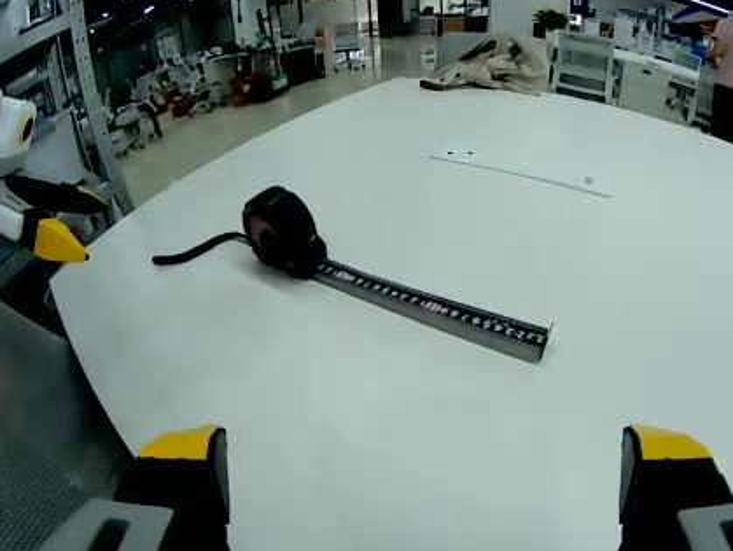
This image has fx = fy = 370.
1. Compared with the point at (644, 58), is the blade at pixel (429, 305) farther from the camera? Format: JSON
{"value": false}
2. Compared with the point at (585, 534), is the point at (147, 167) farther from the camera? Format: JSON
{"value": true}
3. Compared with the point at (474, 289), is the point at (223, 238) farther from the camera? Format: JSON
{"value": true}
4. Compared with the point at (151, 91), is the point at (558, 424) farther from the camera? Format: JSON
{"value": false}
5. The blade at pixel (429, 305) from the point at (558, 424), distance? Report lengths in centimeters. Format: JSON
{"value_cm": 15.0}
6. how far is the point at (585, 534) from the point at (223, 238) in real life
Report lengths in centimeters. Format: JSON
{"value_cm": 49.6}
